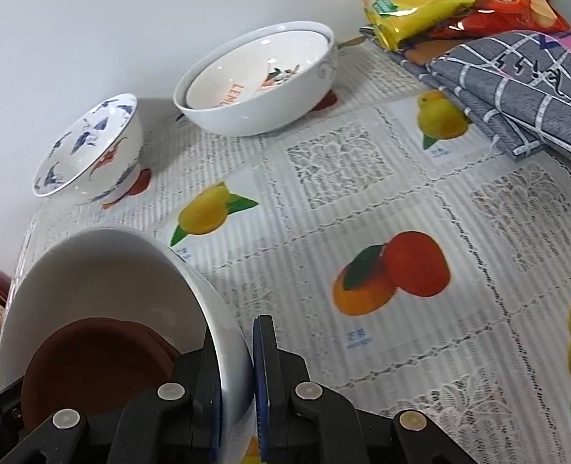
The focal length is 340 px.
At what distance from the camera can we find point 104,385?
10.7 cm

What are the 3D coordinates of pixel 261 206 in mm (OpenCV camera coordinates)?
(-21, -23, 295)

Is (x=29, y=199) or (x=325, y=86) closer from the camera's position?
(x=325, y=86)

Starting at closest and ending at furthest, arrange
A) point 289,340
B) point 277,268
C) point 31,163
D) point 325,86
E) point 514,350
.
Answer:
point 514,350, point 289,340, point 277,268, point 325,86, point 31,163

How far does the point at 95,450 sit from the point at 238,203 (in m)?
0.26

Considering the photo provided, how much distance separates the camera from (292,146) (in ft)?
1.04

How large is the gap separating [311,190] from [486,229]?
0.15m

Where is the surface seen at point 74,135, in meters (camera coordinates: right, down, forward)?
(-0.302, -0.144, 0.409)

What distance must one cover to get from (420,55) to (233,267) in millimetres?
319

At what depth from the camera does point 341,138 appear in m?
0.31

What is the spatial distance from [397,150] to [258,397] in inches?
10.11

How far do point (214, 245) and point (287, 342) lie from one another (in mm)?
113

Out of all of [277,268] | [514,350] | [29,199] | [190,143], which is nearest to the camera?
[514,350]

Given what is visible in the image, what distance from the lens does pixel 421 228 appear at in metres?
0.23

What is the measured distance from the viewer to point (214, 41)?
0.40 metres

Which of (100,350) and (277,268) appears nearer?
(100,350)

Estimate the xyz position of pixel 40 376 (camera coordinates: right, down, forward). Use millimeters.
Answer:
(-93, 57, 98)

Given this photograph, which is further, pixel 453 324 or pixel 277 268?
pixel 277 268

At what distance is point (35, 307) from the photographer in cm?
12.0

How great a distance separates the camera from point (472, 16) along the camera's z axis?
1.009 ft

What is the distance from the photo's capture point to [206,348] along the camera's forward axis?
0.299ft

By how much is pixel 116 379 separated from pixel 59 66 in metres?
0.46

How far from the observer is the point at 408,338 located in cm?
19.3
